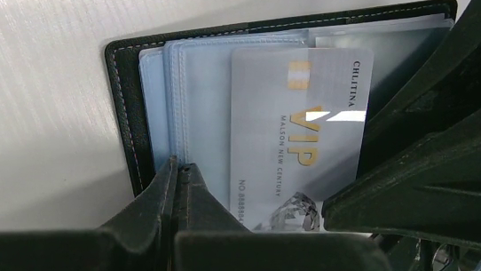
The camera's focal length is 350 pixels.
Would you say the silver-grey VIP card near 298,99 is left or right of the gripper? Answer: Right.
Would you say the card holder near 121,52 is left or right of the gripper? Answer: Left.
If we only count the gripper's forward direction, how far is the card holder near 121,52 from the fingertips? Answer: 26 mm.
